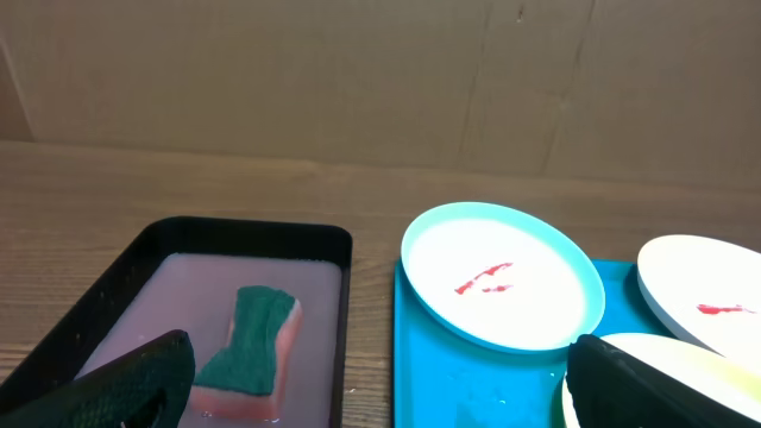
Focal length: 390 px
In normalised coordinates running from -1 at the left edge to +1 at the right edge, is the white plate at 698,271's horizontal coordinate negative or positive?
Positive.
Measuring x from the photo's centre, increasing to the left, is the white plate at 698,271's horizontal error negative or positive?
Negative.
